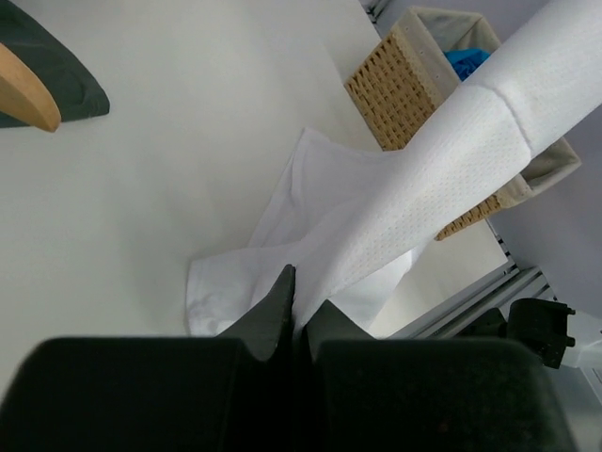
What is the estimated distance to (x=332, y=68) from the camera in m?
0.72

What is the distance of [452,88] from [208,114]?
37.0cm

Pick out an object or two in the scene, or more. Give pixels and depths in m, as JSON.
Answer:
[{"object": "t-shirt", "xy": [442, 179], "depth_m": 0.099}, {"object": "table", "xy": [207, 179], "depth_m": 0.487}]

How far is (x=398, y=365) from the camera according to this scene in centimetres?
3.2

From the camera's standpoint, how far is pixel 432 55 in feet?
1.85

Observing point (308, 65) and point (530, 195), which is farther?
point (308, 65)

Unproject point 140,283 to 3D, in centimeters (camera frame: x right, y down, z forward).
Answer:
(-17.6, 5.9, 39.8)

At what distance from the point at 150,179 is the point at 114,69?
17.0cm

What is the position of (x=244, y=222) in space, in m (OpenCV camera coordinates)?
(-0.077, -0.009, 0.488)

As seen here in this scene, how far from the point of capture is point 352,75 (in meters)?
0.69

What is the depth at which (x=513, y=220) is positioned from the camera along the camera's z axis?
787 mm

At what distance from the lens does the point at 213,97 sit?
21.52 inches

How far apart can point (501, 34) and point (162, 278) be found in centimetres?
78.3

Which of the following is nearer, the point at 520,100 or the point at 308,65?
the point at 520,100

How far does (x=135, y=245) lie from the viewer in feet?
1.35

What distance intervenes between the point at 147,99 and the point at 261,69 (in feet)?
0.70

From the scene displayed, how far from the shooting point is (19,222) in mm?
366

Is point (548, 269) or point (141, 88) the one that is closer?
point (141, 88)
